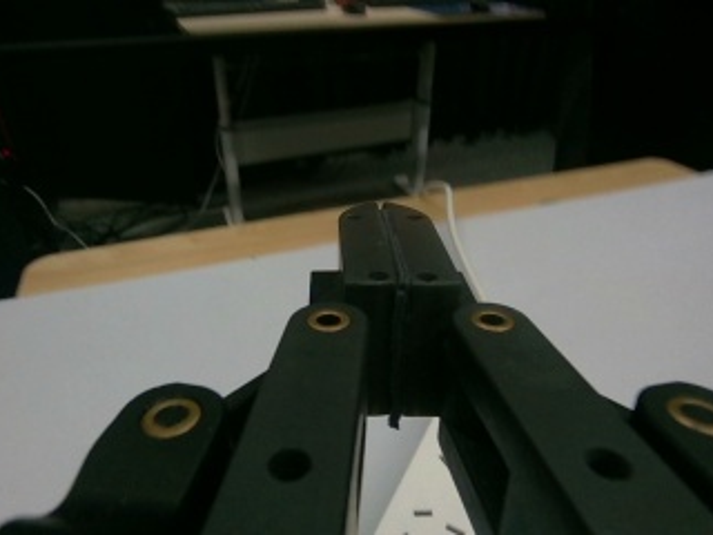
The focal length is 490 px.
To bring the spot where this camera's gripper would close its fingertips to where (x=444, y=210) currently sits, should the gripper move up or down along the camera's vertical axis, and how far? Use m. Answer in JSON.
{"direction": "up", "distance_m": 0.063}

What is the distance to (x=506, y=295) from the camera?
387 millimetres

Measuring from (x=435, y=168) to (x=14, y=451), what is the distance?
7.808 ft

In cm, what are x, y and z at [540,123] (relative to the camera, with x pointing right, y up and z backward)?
(107.6, 84.2, -285.0)

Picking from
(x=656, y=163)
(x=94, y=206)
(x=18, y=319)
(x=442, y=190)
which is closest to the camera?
(x=18, y=319)

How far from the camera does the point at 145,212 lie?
78.56 inches

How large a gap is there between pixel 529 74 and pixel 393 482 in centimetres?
283.6

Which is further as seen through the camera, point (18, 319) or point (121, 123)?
point (121, 123)

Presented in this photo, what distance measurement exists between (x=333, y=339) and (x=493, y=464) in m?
0.030

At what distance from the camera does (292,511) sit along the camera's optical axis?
4.6 centimetres

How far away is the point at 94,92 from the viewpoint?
175.3 cm

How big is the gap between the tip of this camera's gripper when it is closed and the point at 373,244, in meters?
0.013

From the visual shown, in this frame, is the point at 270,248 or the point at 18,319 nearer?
the point at 18,319

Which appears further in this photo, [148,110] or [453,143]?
[453,143]

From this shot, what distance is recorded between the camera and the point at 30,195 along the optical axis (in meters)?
1.649

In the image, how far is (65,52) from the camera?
0.850 meters

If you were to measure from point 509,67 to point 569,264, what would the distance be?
8.217 ft

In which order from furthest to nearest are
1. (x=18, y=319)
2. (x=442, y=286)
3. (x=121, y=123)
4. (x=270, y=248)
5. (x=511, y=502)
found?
(x=121, y=123)
(x=270, y=248)
(x=18, y=319)
(x=442, y=286)
(x=511, y=502)

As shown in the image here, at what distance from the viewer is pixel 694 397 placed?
63mm

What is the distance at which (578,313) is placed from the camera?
1.215 feet

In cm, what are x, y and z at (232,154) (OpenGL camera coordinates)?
(-44.6, 40.5, -173.4)

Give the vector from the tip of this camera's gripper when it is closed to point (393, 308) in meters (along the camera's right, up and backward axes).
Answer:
(-0.001, -0.005, 0.025)

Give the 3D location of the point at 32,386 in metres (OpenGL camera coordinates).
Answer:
(-0.204, -0.075, -0.297)

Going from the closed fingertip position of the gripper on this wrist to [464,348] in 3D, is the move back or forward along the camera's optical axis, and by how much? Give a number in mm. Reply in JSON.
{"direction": "back", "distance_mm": 39}

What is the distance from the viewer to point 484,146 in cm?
277.7

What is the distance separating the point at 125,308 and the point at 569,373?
0.362 m

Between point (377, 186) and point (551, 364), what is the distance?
7.298 ft
